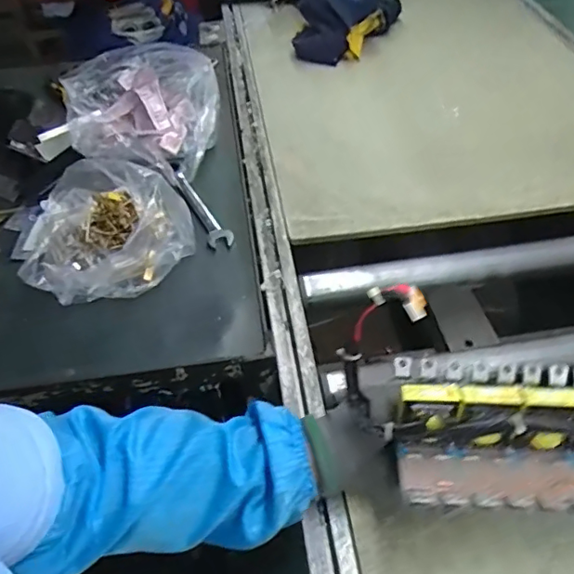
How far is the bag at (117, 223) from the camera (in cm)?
66.4
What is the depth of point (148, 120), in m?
0.75
